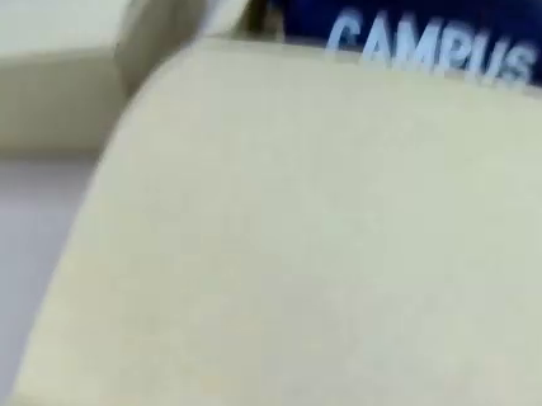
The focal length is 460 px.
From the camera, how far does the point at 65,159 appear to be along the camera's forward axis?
293 millimetres

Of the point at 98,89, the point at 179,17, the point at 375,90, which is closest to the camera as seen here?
the point at 375,90

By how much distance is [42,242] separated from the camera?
25.7 cm

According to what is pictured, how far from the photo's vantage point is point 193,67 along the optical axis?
197 millimetres

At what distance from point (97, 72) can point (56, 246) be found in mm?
105

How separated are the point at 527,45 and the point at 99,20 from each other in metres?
0.275

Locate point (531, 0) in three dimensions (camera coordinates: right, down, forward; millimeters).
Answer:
(177, -143, 261)

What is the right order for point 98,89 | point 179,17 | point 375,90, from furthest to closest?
1. point 179,17
2. point 98,89
3. point 375,90

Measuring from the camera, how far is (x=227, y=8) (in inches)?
9.53

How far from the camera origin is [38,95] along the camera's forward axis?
0.249 m

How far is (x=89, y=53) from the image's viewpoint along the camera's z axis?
22.2cm

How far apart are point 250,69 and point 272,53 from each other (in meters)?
0.016

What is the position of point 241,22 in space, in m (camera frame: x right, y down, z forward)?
(-0.017, -0.103, 0.247)

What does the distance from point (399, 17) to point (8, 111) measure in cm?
26.5

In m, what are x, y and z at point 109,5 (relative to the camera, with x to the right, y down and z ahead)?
(-0.091, -0.113, 0.235)

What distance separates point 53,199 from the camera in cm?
27.5

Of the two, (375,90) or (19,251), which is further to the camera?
(19,251)

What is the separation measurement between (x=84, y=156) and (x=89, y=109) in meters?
0.046

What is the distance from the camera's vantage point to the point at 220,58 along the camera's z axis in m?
0.201

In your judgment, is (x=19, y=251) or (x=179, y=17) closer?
(x=19, y=251)

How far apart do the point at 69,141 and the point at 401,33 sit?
0.234 meters

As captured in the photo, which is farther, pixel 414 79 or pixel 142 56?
pixel 142 56

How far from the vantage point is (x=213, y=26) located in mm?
230
